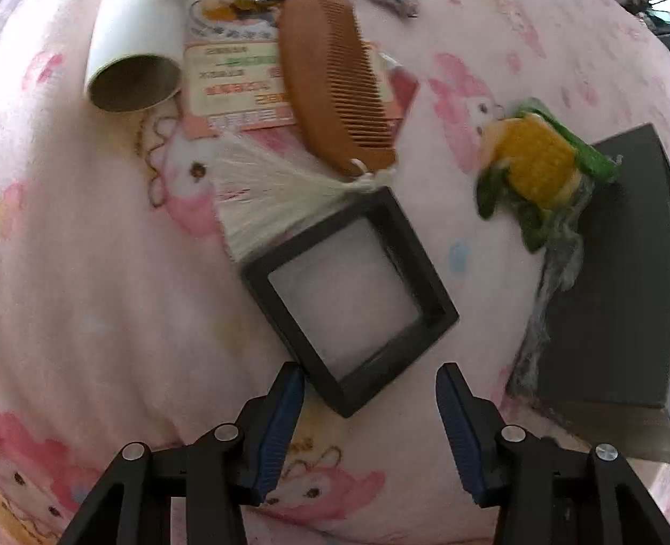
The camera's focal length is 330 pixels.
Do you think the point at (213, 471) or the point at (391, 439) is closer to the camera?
the point at (213, 471)
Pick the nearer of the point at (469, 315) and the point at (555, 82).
the point at (469, 315)
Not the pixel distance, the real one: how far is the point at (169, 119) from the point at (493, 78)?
21.6 centimetres
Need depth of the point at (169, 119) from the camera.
11.1 centimetres
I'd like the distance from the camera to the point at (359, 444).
13.4 centimetres
